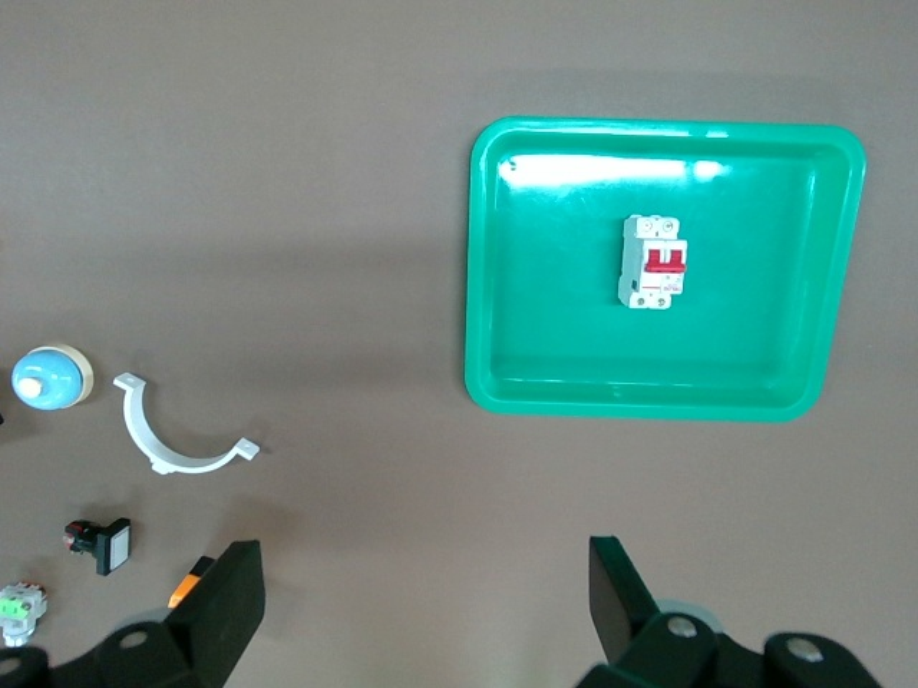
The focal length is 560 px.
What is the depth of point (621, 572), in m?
0.127
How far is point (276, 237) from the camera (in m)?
0.515
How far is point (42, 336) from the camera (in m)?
0.545
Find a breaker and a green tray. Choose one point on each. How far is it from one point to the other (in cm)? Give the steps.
Breaker: at (654, 254), depth ≈ 45.1 cm
Green tray: at (763, 197), depth ≈ 49.5 cm
Offset across the image ≈ 12.9 cm
Depth offset = 49.5 - 45.1 = 4.4 cm
Total distance = √(offset across the image² + depth offset²) = √(12.9² + 4.4²) = 13.6 cm
